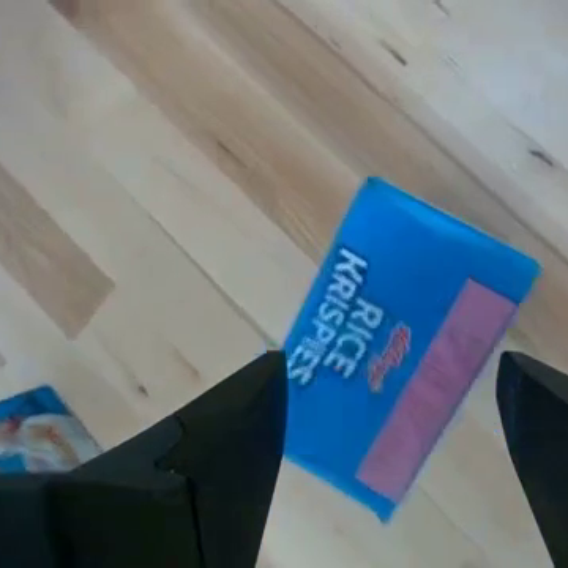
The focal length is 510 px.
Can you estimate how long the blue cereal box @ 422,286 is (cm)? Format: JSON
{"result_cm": 6.7}
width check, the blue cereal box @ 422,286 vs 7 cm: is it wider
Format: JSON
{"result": false}
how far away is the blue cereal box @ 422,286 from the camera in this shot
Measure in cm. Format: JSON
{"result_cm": 11.3}
